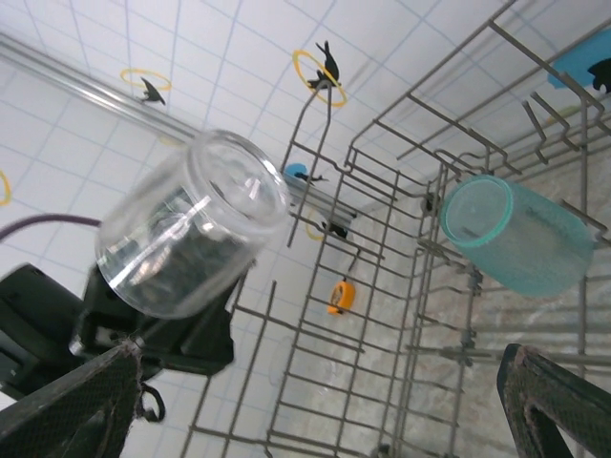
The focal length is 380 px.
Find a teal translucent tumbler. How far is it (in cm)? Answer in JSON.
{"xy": [518, 236], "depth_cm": 24.4}
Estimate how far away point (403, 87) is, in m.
0.49
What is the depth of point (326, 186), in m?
0.82
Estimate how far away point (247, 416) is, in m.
0.73
